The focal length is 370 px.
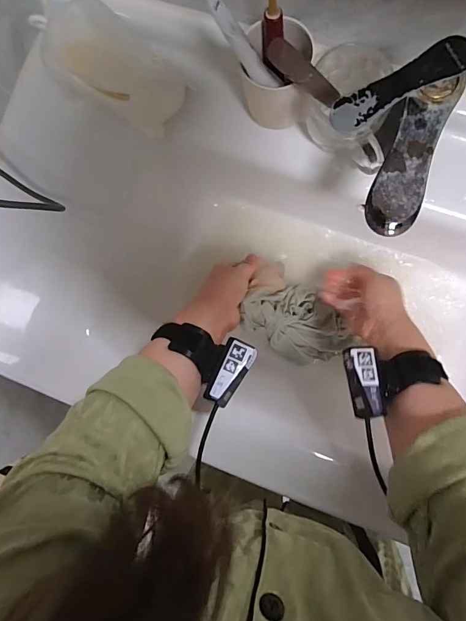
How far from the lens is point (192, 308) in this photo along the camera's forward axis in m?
0.418

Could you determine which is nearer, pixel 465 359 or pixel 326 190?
pixel 326 190

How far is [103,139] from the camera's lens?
0.447 meters

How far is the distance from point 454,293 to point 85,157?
1.756 ft

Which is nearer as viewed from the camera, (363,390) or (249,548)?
(249,548)

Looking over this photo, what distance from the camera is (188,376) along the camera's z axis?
0.395 metres

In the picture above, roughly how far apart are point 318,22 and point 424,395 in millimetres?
384

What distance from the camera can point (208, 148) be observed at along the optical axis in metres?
0.481

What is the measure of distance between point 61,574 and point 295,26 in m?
0.462

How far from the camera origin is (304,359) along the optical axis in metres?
0.532

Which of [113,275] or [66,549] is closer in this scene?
[66,549]

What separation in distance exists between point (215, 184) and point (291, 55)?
26.1 cm

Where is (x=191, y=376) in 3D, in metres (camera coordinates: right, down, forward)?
(-0.042, 0.067, 0.397)

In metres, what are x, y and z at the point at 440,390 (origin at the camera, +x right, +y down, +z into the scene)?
(0.202, 0.077, 0.360)

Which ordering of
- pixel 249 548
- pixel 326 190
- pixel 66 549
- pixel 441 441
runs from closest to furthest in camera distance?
1. pixel 66 549
2. pixel 249 548
3. pixel 441 441
4. pixel 326 190

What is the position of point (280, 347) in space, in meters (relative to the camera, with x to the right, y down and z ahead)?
(0.066, 0.049, 0.517)

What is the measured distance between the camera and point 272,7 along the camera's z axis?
0.307 meters

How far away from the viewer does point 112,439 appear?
322mm

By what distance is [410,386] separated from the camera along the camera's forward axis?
369mm

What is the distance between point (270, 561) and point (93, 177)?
438 millimetres

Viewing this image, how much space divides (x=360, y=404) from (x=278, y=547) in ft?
0.498

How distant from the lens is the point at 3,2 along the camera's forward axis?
40.5 cm

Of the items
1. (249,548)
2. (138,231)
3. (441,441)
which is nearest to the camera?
(249,548)
